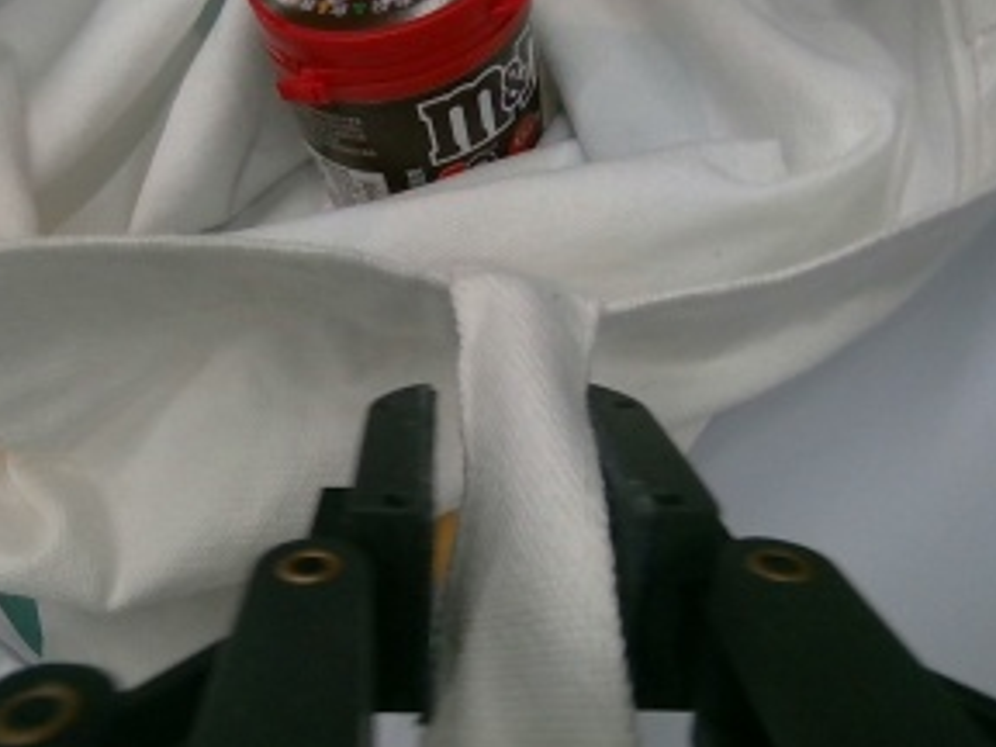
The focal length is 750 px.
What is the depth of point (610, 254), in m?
0.144
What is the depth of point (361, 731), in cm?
5.3
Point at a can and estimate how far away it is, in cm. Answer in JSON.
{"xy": [406, 77], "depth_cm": 15.9}
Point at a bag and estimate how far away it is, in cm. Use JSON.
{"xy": [122, 337], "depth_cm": 9.9}
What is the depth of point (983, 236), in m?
0.184
